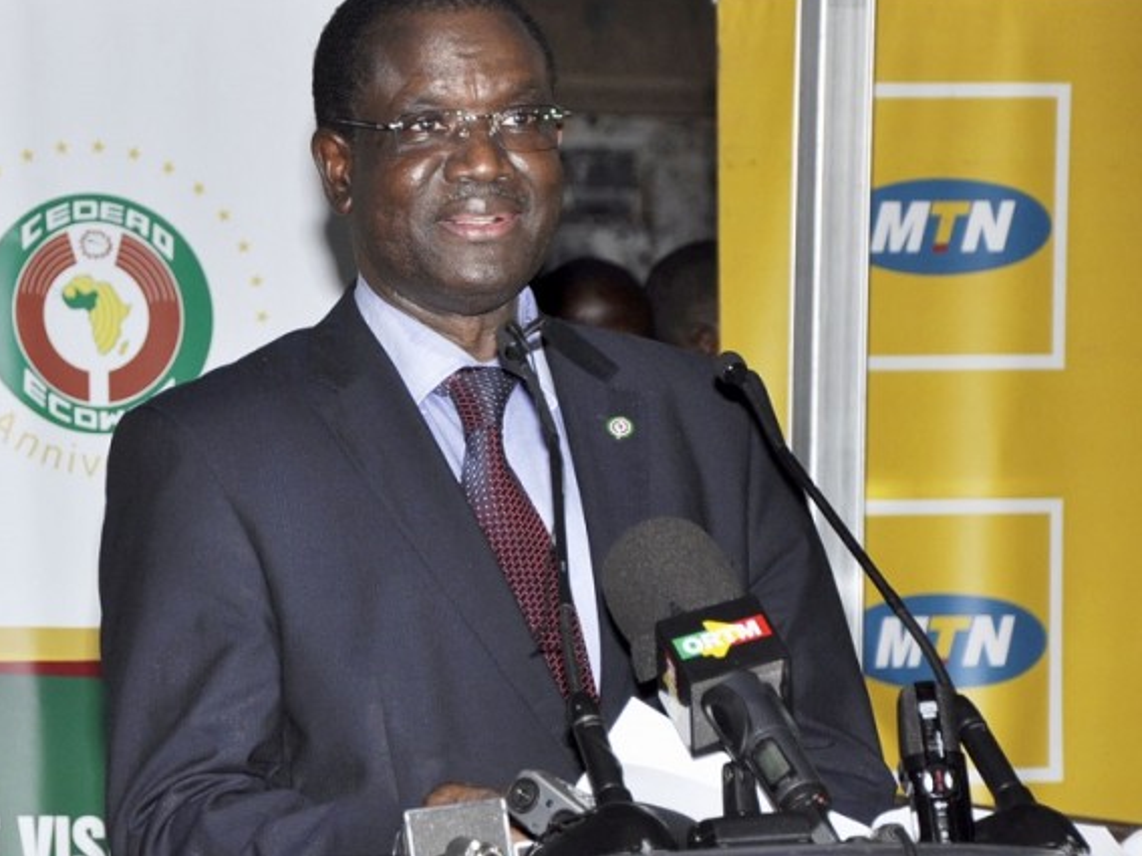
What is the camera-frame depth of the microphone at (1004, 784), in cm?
341.9
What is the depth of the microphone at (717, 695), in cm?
339.8
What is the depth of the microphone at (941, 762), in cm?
344.6
